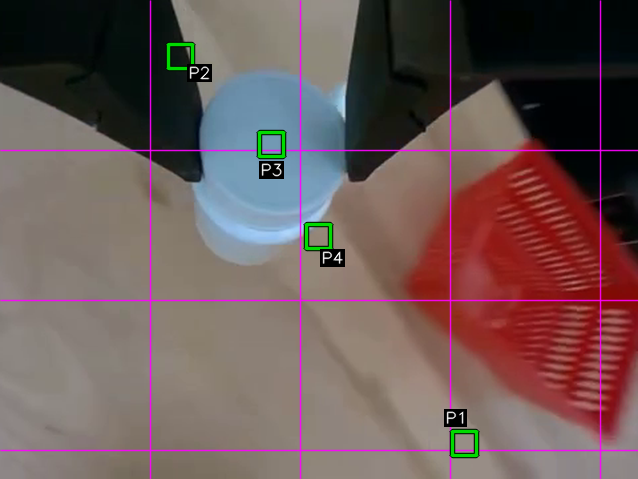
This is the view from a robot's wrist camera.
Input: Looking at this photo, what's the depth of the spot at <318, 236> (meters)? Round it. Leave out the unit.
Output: 0.25
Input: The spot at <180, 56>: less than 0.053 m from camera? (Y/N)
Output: N
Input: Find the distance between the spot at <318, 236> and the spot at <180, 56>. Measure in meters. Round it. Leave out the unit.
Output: 0.16
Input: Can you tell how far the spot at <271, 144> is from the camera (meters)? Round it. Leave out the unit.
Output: 0.10
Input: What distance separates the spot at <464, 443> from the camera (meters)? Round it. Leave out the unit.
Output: 0.27
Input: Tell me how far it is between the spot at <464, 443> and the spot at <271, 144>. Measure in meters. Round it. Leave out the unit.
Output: 0.25
